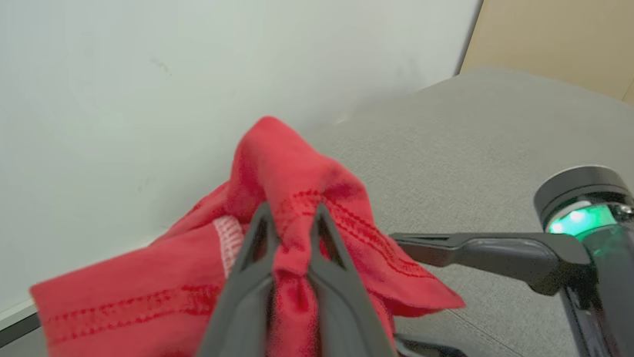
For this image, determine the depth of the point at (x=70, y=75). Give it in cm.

52.6

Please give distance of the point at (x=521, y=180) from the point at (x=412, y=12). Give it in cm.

85.4

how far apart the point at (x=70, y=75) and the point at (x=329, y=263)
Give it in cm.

60.3

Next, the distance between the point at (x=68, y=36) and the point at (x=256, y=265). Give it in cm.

58.7

